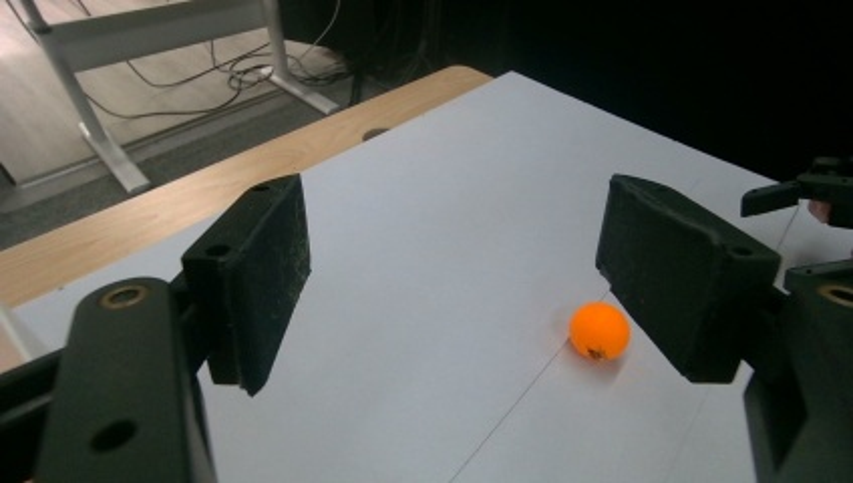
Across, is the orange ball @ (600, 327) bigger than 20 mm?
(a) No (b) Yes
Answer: (b)
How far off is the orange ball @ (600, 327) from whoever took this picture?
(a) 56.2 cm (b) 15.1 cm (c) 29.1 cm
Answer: (c)
